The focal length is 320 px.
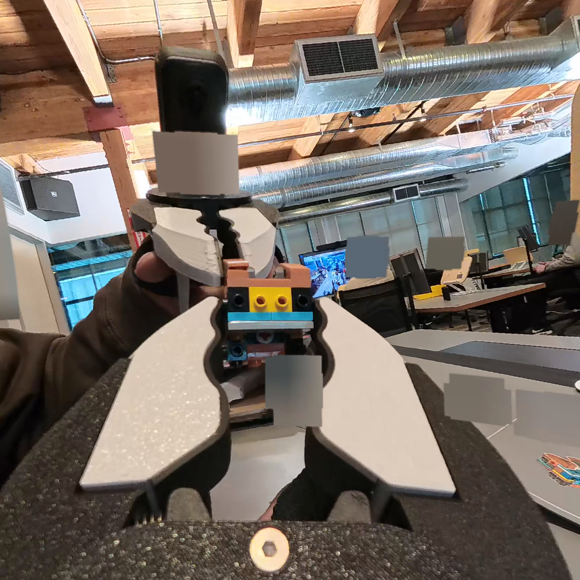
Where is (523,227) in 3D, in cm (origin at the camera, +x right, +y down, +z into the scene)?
(270.1, -67.5, 407.5)

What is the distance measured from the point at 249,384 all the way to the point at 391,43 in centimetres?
410.9

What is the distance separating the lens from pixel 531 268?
3.959 meters

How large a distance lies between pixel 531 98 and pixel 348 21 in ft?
11.594

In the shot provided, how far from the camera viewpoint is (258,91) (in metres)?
2.723

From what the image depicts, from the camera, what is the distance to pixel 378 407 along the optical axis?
0.258 feet

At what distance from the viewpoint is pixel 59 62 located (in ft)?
9.398

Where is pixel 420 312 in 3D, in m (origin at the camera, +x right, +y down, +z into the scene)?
(1.001, 0.201, 2.581)

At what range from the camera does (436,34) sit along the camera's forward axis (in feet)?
12.794

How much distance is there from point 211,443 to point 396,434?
41 mm

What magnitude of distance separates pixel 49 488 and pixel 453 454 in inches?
3.19

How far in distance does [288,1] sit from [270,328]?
373.9 centimetres

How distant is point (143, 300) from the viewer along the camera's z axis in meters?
0.263

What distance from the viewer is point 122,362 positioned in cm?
8.7

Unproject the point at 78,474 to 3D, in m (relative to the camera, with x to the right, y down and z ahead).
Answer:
(-0.041, 0.036, 0.057)

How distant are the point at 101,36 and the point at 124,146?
78.6 centimetres

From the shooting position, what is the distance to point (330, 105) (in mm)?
3089

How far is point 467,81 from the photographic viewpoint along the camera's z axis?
337.0cm
